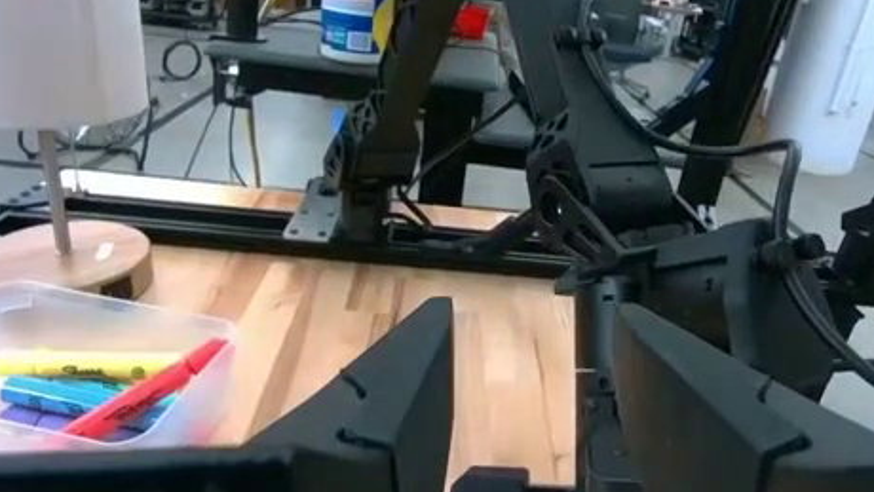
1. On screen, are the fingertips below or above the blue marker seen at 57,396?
Above.
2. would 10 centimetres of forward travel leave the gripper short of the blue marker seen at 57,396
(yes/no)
Yes.
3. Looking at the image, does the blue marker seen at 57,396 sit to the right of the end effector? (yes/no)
No.
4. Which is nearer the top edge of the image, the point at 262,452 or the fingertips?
The fingertips.
